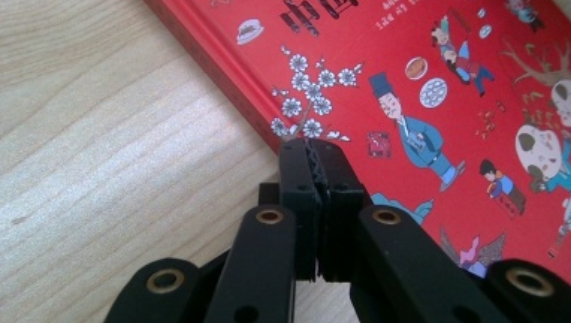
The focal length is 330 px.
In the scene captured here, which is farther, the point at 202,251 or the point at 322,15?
the point at 322,15

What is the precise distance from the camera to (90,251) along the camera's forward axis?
0.089 metres

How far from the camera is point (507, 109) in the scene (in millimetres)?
144

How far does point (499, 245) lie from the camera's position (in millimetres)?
113

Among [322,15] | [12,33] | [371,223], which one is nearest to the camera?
[371,223]

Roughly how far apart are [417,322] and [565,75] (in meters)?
0.177

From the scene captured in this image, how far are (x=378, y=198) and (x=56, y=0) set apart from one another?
0.403 ft

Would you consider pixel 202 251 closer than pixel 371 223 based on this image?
No

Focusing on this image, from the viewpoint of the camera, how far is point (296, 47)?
0.386ft

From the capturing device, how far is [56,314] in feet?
0.272

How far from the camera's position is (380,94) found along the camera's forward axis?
12.4cm

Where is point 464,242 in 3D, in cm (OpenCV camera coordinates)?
(5.8, 2.7, 10.8)

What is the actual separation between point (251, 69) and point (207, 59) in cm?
1.5

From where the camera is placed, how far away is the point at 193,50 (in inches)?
4.35

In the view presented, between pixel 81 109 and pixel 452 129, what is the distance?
0.439 ft

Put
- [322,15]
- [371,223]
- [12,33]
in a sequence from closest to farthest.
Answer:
1. [371,223]
2. [12,33]
3. [322,15]

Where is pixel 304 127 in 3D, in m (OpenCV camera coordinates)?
(0.006, -0.011, 0.110)

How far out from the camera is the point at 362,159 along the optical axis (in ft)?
0.337

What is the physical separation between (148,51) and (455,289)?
11.1cm

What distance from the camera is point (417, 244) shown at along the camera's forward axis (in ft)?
0.206

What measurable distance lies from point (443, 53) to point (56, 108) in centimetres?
14.7

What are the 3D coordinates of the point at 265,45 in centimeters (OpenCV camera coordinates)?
(-0.7, -4.1, 11.3)

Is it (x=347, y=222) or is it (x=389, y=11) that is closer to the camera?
(x=347, y=222)
